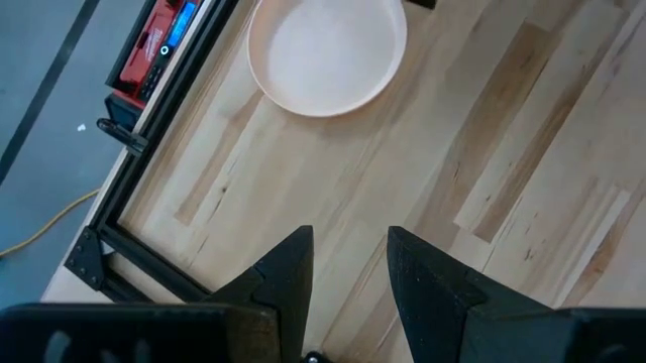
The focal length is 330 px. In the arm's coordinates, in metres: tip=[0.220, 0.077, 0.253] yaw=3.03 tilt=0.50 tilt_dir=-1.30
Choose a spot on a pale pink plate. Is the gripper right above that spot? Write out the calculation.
Pale pink plate: pixel (327, 50)
Going straight down, the gripper lands at: (382, 226)
Error right in the picture: about -0.059 m
Error up in the picture: about 0.210 m
Picture right, in the arm's axes = (cos(yaw), sin(yaw)) = (cos(3.03), sin(3.03)) = (-0.994, 0.111)
Picture up, in the arm's axes = (-sin(yaw), cos(yaw)) = (-0.111, -0.994)
Move = error right * picture right + error up * picture up = -0.059 * (-0.994, 0.111) + 0.210 * (-0.111, -0.994) = (0.035, -0.215) m
New position = tip + move = (0.220, 0.077) + (0.035, -0.215) = (0.255, -0.138) m
Distance to move = sqrt(0.035^2 + (-0.215)^2) = 0.218 m
Lined up (within 0.02 m)? 0.218 >= 0.02, so no
